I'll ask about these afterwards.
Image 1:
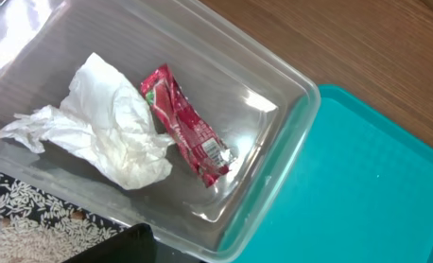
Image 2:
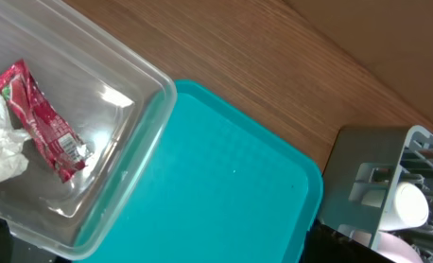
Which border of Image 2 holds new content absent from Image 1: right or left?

right

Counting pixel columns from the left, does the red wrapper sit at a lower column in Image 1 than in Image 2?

no

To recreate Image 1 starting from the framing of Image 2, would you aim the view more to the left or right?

left

